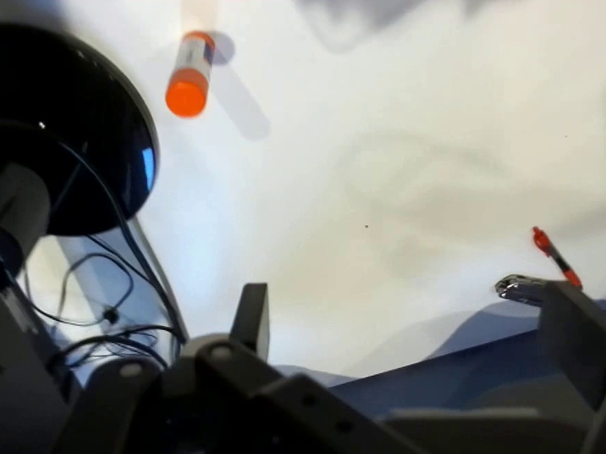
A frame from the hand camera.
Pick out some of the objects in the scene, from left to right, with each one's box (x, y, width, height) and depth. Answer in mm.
- orange glue stick: [166, 31, 49, 86]; 330 mm
- red pen: [532, 226, 51, 63]; 579 mm

